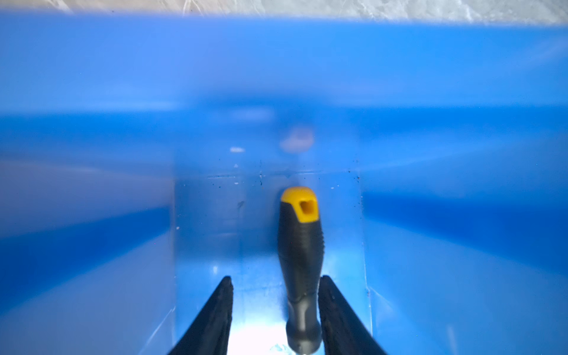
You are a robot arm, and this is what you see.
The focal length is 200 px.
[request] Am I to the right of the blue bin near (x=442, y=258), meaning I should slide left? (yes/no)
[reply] No
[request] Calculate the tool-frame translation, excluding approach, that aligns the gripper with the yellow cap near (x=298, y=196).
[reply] 13 millimetres right, 26 millimetres up
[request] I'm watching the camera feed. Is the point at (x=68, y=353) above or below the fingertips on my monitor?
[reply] Below
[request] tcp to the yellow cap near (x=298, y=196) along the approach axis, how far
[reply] 34 millimetres
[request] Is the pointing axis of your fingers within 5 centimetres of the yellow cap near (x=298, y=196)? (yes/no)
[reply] Yes
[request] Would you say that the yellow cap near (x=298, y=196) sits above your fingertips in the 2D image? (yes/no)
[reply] Yes
